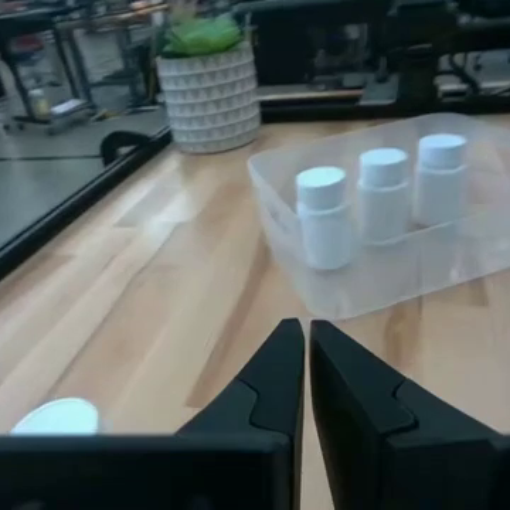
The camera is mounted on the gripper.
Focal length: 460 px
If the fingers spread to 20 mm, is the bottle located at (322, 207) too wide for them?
yes
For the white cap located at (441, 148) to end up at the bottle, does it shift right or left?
left
